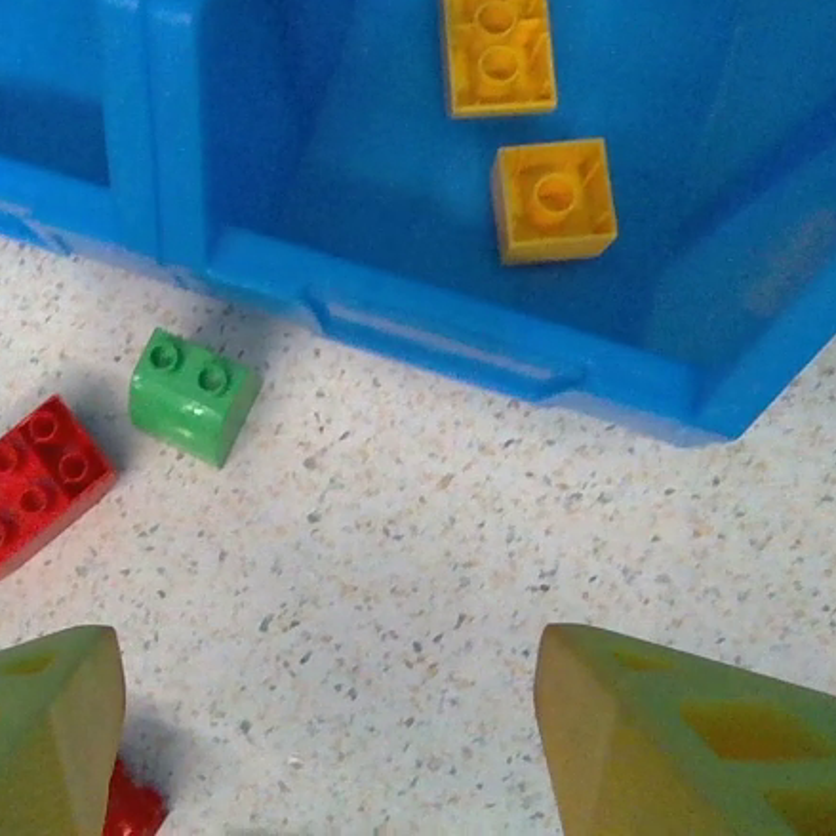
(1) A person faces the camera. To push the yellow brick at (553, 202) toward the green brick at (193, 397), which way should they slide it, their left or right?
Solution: right
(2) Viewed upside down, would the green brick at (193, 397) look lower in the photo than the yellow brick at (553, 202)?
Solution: no
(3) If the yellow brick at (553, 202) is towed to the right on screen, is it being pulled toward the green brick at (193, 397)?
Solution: no
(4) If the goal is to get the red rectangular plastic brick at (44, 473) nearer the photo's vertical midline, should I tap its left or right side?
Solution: left
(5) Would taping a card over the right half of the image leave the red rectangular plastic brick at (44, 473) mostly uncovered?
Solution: yes
